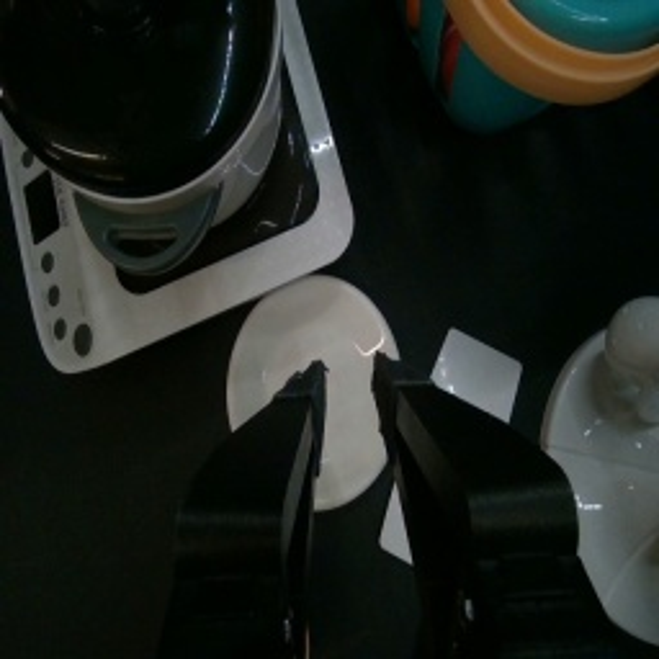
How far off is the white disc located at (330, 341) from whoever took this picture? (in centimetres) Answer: 24.3 centimetres
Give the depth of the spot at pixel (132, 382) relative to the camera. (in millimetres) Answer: 248 millimetres
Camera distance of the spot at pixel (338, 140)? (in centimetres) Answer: 26.9 centimetres
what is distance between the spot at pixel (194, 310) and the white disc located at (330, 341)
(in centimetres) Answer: 8.1 centimetres
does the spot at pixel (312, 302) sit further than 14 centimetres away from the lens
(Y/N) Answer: Y
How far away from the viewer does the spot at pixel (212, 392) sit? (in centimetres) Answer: 24.6 centimetres
